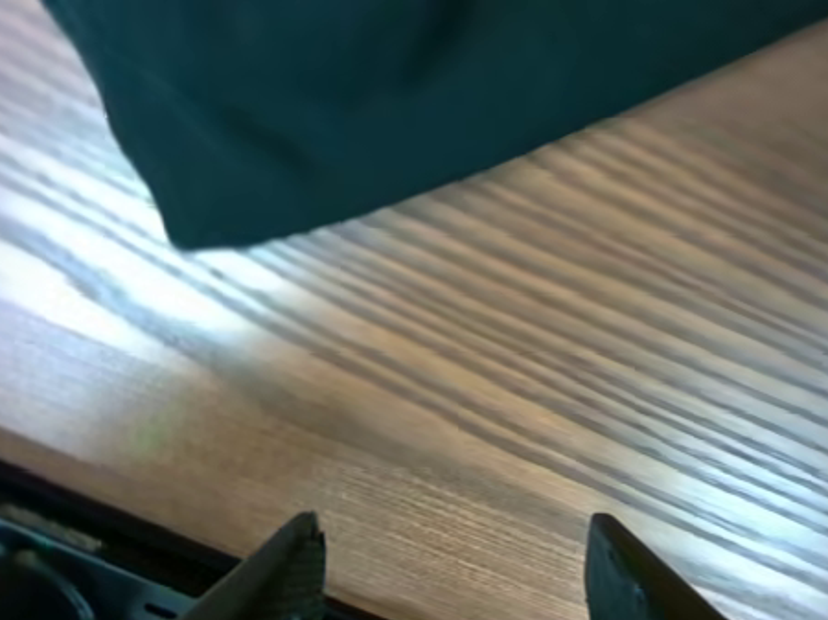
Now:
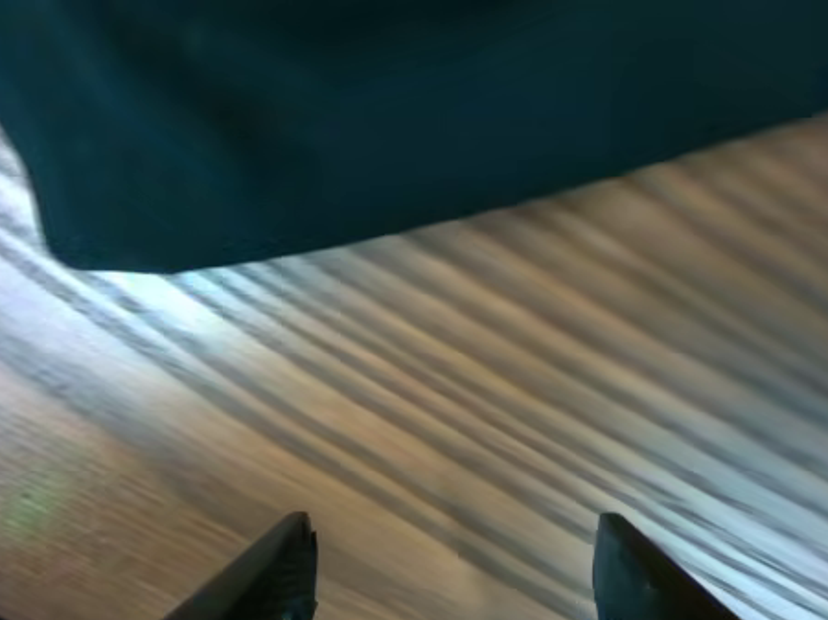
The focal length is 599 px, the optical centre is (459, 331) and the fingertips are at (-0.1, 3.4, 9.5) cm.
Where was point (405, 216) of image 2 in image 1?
[395, 191]
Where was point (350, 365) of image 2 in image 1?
[367, 298]
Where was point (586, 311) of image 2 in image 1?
[514, 246]
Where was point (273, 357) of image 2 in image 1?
[316, 300]
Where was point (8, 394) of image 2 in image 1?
[138, 348]
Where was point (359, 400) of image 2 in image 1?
[375, 322]
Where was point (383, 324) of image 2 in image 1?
[385, 268]
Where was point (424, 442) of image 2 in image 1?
[422, 345]
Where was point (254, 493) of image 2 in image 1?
[313, 398]
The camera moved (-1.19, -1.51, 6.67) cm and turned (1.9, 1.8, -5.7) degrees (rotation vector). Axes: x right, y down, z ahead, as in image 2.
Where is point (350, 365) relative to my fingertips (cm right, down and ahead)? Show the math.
Same point in image 1: (367, 298)
Lens distortion: small
With the camera's turn undone = (367, 298) rotated by (-1.9, -1.8, 5.7) degrees = (351, 308)
Shift in y = 308 − 365 = -57 px
Pixels from centre = 308 − 331 = -23 px
Depth = (focal length × move down − pixels from centre × move ahead) ÷ shift = (599 × (-1.51) − (-23) × 6.67) ÷ (-57) = (-904.49 − (-153.41)) ÷ (-57) = -751.08 ÷ (-57) = 13.2 cm
Right of the camera = (x − centre x) × depth ÷ focal length = (350 − 459) × 13.2 ÷ 599 = -2.4 cm
Down from the camera = (y − centre y) × depth ÷ focal length = (365 − 331) × 13.2 ÷ 599 = 0.7 cm
Offset = (right, down, depth) − fingertips = (-2.4, 0.7, 13.2) − (-0.1, 3.4, 9.5) = (-2.3, -2.7, 3.7) cm
Between the fingers? no
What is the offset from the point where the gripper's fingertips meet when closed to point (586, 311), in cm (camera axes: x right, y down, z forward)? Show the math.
Same point in image 1: (514, 246)
Lens distortion: small
With the camera's turn undone = (514, 246) rotated by (-1.9, -1.8, 5.7) degrees = (502, 271)
Shift in x = 502 − 586 = -84 px
Pixels from centre = 502 − 459 = 43 px
Depth = (focal length × move right − pixels from centre × move ahead) ÷ shift = (599 × (-1.19) − 43 × 6.67) ÷ (-84) = (-712.81 − 286.81) ÷ (-84) = -999.62 ÷ (-84) = 11.9 cm
Right of the camera = (x − centre x) × depth ÷ focal length = (586 − 459) × 11.9 ÷ 599 = 2.5 cm
Down from the camera = (y − centre y) × depth ÷ focal length = (311 − 331) × 11.9 ÷ 599 = -0.4 cm
Offset = (right, down, depth) − fingertips = (2.5, -0.4, 11.9) − (-0.1, 3.4, 9.5) = (2.6, -3.8, 2.4) cm
Between the fingers? no
